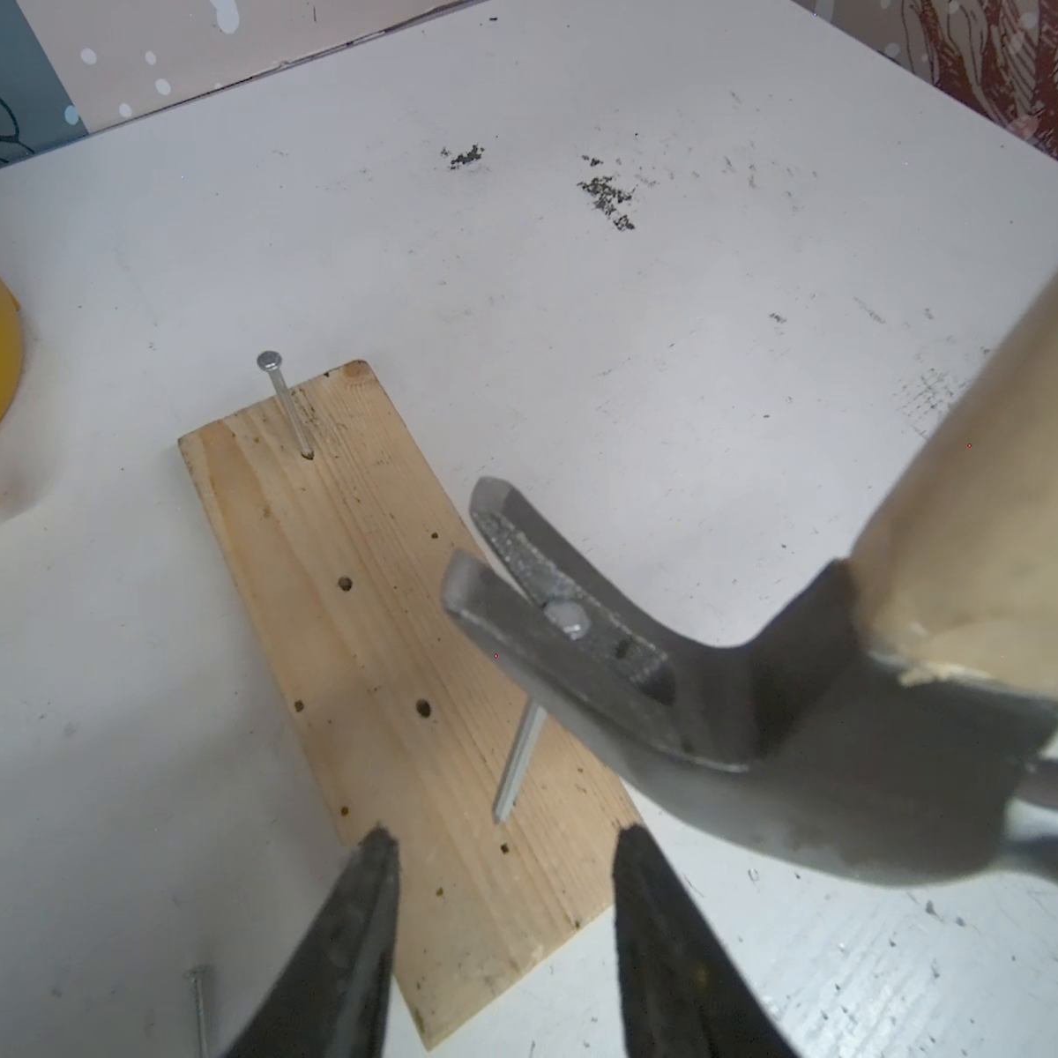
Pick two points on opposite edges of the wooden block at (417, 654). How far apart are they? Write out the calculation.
Real size ≈ 20.0 cm
Opposite edges: (306, 382), (542, 959)
Apparent size = √((542 − 306)² + (959 − 382)²) = 623 px
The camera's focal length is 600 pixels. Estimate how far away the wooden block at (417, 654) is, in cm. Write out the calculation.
Distance from the camera = focal length × real size / apparent size = 600 × 20.0 / 623 = 19.3 cm
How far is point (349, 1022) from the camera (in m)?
0.070
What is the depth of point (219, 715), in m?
0.220
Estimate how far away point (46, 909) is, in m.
0.191
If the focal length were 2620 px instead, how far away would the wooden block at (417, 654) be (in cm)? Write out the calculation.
Distance from the camera = focal length × real size / apparent size = 2620 × 20.0 / 623 = 84.1 cm
